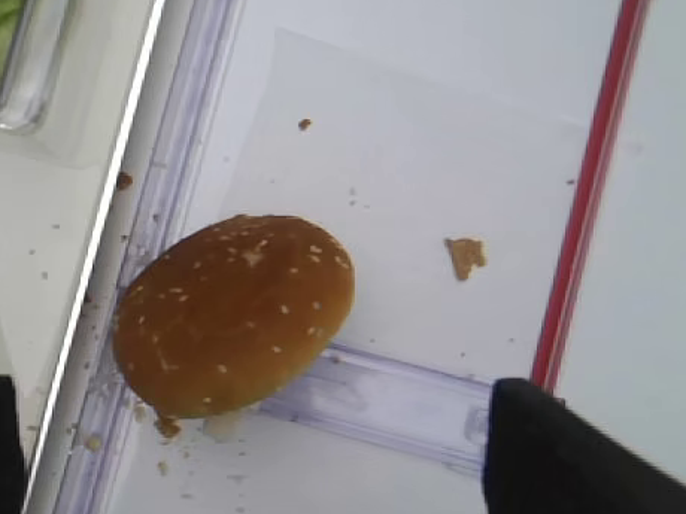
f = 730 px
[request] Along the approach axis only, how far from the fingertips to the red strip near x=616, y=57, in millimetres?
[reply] 208 millimetres
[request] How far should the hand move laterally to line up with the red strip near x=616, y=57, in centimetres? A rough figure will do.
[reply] 15 centimetres right
